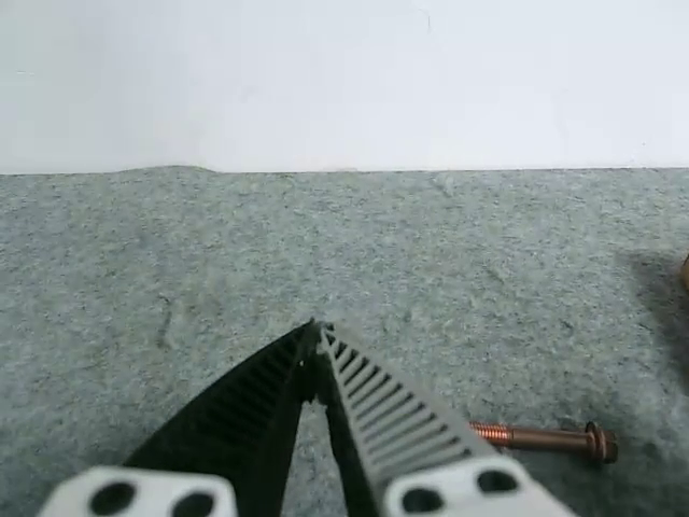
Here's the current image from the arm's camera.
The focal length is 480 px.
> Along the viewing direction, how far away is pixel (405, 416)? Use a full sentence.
The scene depth at pixel (405, 416) is 9.5 centimetres.
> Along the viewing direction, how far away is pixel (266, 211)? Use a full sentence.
The scene depth at pixel (266, 211) is 38.9 centimetres.
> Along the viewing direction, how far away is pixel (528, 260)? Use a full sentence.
The scene depth at pixel (528, 260) is 34.5 centimetres.
